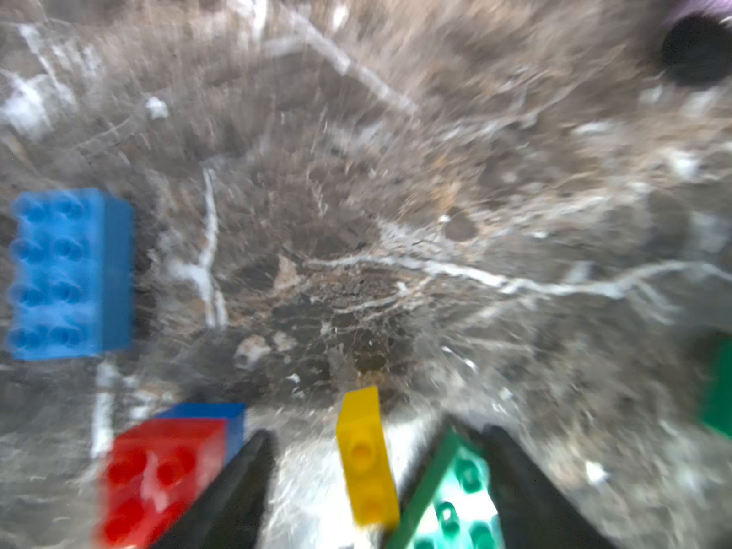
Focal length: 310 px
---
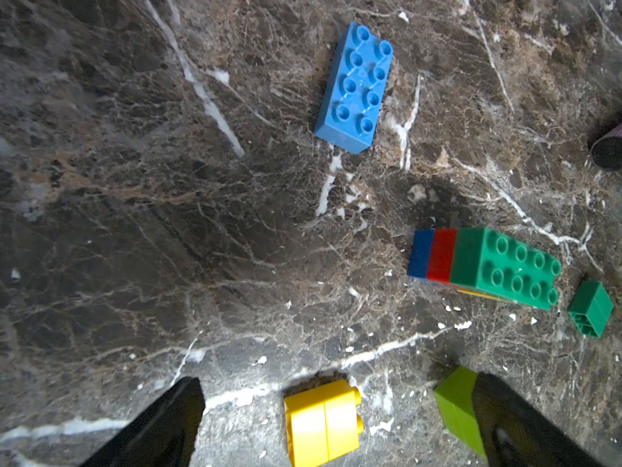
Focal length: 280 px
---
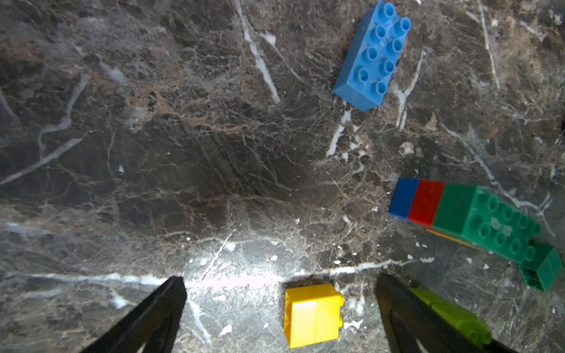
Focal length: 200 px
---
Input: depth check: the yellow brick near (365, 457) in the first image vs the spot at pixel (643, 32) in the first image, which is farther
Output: the spot at pixel (643, 32) in the first image
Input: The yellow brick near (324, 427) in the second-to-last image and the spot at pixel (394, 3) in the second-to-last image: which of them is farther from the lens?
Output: the spot at pixel (394, 3) in the second-to-last image
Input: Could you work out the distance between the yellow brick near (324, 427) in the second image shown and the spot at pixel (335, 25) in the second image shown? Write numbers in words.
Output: twenty-three centimetres
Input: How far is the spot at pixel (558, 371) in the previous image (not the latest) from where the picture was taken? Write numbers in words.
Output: twenty-five centimetres
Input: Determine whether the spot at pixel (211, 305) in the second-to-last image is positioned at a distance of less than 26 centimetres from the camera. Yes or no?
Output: yes
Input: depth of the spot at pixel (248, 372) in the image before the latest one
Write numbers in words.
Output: sixteen centimetres
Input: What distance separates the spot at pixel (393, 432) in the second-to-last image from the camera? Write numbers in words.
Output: nineteen centimetres
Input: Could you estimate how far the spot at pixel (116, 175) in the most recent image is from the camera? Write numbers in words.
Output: twelve centimetres
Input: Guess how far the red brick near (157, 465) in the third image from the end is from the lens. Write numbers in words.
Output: eleven centimetres
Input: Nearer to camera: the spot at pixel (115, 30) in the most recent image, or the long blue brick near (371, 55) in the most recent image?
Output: the spot at pixel (115, 30) in the most recent image
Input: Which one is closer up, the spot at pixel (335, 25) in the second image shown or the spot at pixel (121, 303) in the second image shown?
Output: the spot at pixel (121, 303) in the second image shown
